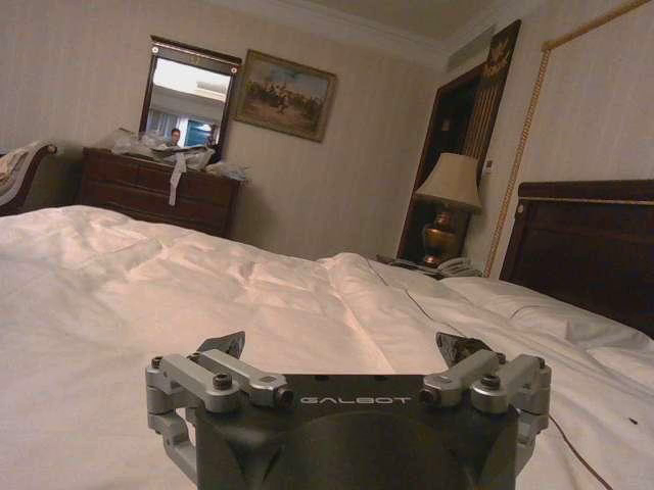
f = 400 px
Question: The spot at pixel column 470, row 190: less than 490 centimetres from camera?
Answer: yes

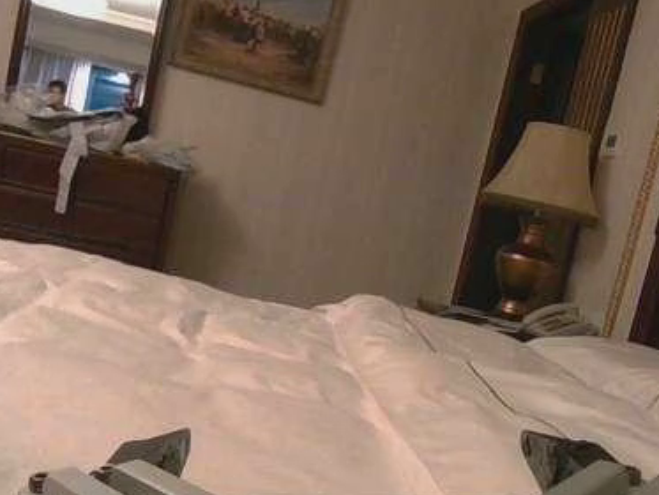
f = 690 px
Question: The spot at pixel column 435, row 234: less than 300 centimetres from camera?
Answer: no

